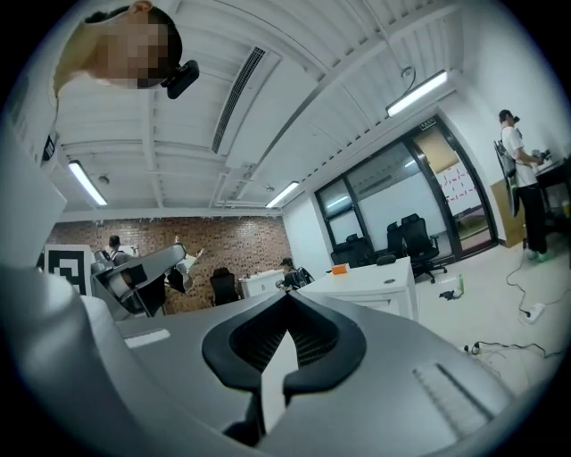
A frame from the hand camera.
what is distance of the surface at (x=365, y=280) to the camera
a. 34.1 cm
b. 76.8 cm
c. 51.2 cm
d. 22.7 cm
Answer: b.
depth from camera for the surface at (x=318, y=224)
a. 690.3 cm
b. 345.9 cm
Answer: b.
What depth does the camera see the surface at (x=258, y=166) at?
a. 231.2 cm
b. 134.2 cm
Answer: a.
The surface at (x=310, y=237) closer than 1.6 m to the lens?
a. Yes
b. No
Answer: b.
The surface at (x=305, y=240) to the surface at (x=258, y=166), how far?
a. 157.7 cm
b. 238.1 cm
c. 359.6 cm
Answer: b.
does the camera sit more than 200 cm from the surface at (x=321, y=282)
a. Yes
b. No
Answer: b.
